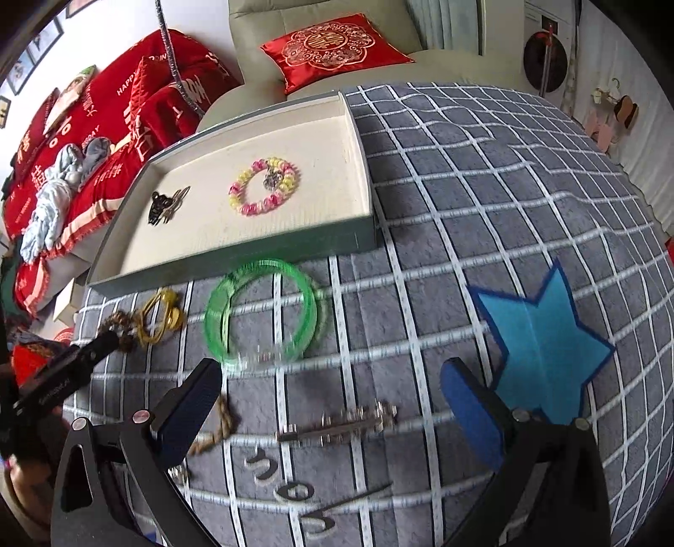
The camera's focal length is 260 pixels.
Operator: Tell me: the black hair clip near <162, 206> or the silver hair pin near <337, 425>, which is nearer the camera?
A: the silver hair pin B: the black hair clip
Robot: A
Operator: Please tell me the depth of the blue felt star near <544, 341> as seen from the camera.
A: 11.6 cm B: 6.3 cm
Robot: A
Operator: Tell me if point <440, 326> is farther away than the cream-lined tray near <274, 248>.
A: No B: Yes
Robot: A
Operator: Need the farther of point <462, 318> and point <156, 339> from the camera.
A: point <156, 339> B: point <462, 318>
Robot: A
